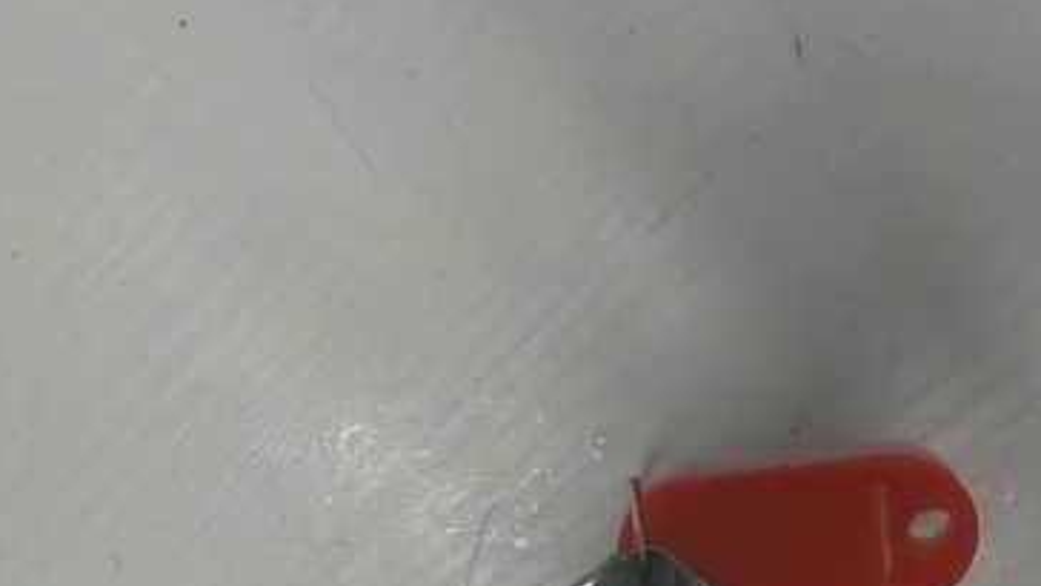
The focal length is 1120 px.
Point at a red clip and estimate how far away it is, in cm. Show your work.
Position in the image: (865, 533)
Edges: (678, 557), (976, 519)
Apparent span = √((976 - 678)² + (557 - 519)²) = 300 px
Actual span ≈ 4.0 cm
Depth = focal length · actual span / apparent span = 1120 · 4.0 / 300 = 14.9 cm
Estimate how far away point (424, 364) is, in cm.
15.4
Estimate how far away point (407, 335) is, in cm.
15.3
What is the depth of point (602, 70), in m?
0.14
